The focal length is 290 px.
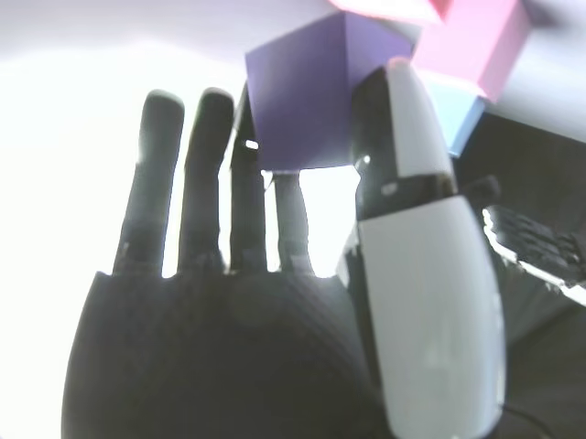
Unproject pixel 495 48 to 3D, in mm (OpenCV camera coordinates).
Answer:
(154, -144, 211)

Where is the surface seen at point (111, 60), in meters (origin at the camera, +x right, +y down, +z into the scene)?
(-0.161, -0.154, 0.246)

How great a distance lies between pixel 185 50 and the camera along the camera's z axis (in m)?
0.275

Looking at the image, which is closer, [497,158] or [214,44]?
[214,44]

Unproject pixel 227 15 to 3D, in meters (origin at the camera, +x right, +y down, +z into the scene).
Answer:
(-0.066, -0.217, 0.277)

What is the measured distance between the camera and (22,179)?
0.252 meters

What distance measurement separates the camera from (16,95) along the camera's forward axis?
225 millimetres

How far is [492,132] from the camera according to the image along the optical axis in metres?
0.672

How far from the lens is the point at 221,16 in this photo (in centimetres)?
27.5

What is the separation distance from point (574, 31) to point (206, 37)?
323 millimetres

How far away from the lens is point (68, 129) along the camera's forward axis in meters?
0.252

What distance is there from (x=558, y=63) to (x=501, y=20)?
0.149 metres

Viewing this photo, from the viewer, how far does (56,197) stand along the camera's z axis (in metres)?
0.272

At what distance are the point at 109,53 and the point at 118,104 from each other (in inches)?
1.68

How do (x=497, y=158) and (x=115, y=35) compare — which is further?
(x=497, y=158)

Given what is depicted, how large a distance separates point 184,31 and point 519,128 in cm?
73.1

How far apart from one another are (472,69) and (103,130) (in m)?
0.325

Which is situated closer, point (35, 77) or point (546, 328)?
point (35, 77)

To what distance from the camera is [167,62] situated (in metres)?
0.271

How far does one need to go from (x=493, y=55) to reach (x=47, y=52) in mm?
356

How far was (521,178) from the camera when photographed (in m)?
0.652
